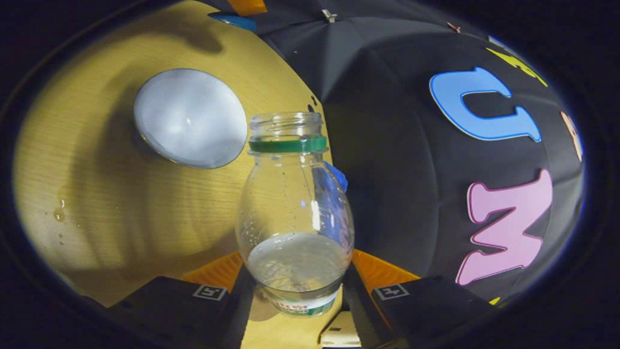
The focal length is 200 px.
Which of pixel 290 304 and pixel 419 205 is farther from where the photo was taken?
pixel 419 205

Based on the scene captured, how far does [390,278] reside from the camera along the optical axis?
85mm

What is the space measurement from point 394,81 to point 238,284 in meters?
0.574

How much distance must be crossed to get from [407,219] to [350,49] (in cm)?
55.0

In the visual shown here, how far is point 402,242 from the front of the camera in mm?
422

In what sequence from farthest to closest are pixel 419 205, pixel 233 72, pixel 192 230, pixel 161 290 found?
1. pixel 419 205
2. pixel 233 72
3. pixel 192 230
4. pixel 161 290

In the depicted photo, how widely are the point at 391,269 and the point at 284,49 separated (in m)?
0.662

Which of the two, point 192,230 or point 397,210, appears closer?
point 192,230

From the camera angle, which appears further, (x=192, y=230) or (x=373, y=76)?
(x=373, y=76)

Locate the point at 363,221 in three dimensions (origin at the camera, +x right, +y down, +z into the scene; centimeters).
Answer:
(14.7, 14.3, 49.4)

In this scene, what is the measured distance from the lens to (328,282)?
95 mm

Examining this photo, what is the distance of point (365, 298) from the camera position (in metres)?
0.071

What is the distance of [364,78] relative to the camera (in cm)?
47.2

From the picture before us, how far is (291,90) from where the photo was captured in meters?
0.413

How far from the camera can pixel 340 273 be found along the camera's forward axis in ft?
0.325

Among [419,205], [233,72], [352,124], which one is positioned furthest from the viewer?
[352,124]

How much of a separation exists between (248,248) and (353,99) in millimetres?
549

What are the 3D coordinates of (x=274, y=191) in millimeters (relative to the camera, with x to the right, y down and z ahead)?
(-16, 9, 84)

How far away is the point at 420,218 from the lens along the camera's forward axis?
1.335ft

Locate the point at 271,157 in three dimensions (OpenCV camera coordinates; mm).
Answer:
(-17, -9, 84)

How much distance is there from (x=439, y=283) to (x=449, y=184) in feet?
1.370

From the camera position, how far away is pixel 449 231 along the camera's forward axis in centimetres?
35.7

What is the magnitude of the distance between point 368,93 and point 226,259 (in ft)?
1.815
